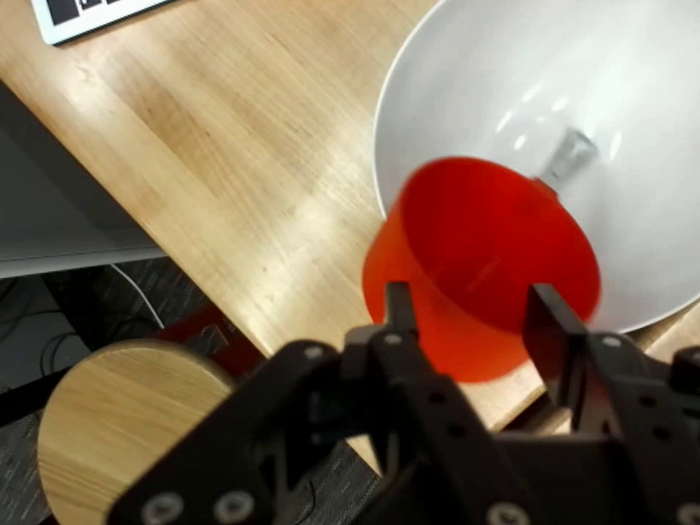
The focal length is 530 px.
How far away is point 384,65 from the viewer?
322 millimetres

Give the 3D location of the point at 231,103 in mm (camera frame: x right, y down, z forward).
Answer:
(-75, -101, 344)

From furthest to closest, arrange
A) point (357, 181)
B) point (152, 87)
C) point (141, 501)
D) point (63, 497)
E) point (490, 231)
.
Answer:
point (63, 497), point (152, 87), point (357, 181), point (490, 231), point (141, 501)

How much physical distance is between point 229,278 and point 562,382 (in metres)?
0.259

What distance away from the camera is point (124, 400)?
735 mm

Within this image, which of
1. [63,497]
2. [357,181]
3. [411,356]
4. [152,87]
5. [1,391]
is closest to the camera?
[411,356]

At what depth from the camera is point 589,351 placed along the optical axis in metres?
0.121

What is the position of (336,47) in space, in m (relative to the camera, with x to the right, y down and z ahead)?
(-0.008, -0.131, 0.326)

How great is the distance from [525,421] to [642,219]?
142 mm

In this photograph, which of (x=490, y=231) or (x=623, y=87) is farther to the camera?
(x=623, y=87)

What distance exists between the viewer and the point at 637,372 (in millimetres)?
110

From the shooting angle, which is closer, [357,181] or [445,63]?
[445,63]

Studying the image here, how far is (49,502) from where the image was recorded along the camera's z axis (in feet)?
2.568

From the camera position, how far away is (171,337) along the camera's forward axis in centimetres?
102.3

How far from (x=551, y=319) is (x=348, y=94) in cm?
22.6

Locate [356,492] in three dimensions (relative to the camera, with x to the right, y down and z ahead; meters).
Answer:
(0.017, 0.541, 1.257)

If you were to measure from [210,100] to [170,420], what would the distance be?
1.676ft

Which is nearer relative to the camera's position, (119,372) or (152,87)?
(152,87)

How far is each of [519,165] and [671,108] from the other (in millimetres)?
80

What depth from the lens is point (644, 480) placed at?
74 mm

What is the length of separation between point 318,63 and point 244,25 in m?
0.053

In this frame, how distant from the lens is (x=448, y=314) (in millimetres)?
169

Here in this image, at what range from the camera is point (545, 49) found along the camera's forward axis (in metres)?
0.279
